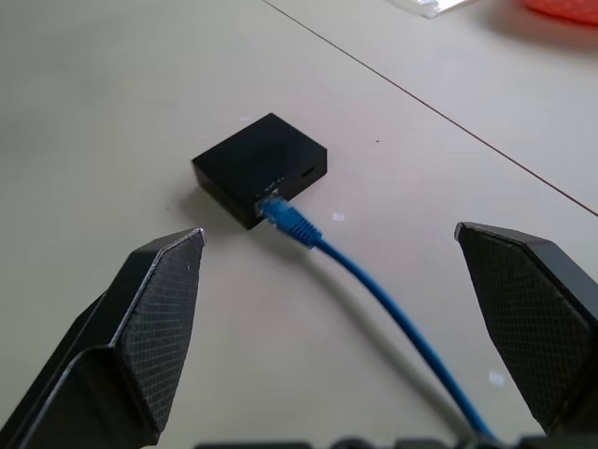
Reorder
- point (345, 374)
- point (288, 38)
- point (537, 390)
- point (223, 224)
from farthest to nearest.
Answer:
point (288, 38) > point (223, 224) > point (345, 374) > point (537, 390)

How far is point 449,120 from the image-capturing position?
0.220 meters

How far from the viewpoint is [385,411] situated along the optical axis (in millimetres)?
128

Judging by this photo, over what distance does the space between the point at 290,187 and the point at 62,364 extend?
0.458 ft

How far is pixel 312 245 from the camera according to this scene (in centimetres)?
16.5

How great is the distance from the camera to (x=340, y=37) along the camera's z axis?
291mm

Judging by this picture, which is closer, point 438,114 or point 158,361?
point 158,361

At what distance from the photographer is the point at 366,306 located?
0.151 metres

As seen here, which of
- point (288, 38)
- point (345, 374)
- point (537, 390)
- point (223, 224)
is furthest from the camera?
point (288, 38)

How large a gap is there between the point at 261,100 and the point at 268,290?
14.2cm

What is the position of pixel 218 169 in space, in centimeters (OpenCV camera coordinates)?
(-3.8, -2.7, 18.4)

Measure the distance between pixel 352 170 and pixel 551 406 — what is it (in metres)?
0.149

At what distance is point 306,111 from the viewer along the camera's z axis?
0.235 m

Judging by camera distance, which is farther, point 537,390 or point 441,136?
point 441,136

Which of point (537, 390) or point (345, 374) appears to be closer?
point (537, 390)

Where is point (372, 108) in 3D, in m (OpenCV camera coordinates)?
(0.049, -0.073, 0.232)

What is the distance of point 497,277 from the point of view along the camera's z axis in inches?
3.26

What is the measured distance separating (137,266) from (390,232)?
12.5 centimetres

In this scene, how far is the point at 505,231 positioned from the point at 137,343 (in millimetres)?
84

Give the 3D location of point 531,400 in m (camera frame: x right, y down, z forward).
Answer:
(0.046, 0.034, 0.070)

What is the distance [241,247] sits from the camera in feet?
0.573

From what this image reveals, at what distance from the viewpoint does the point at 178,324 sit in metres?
0.079
